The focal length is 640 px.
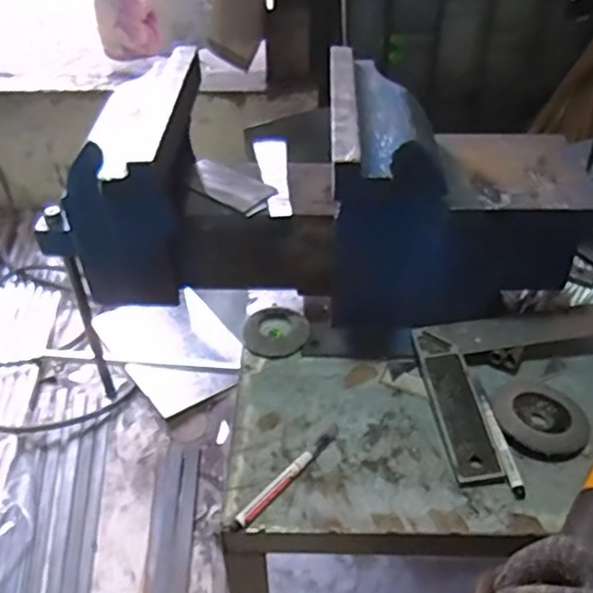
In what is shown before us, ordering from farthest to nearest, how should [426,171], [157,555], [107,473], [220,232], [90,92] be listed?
[90,92] → [107,473] → [157,555] → [220,232] → [426,171]

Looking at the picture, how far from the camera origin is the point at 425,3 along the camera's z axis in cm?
157.0

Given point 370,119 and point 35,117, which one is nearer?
point 370,119

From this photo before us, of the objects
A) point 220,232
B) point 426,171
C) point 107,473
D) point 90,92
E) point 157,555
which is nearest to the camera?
point 426,171

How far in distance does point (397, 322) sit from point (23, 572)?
31.34 inches

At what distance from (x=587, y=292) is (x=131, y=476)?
2.866 ft

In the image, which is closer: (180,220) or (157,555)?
(180,220)

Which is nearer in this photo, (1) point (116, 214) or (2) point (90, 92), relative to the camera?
(1) point (116, 214)

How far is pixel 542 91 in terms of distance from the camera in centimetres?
166.7

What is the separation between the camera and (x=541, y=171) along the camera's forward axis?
65.3 centimetres

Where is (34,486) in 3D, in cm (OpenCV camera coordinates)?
(-48.4, 35.1, 119.3)

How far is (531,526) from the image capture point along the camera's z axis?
564 millimetres

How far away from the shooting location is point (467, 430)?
0.63 m

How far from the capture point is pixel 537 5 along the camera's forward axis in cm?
159.0

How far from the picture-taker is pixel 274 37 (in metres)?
1.61

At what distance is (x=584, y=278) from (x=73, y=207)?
0.62m

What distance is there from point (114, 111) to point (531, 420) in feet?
1.70

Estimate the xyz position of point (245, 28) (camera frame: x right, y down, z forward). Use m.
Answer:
(-0.128, -0.667, 1.600)

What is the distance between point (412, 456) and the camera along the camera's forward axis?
622mm

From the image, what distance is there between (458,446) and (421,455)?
0.04 m

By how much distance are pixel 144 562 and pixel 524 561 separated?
32.84 inches

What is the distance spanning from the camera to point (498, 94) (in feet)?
5.52

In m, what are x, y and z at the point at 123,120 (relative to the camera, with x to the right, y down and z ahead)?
(-0.163, -0.167, 0.610)
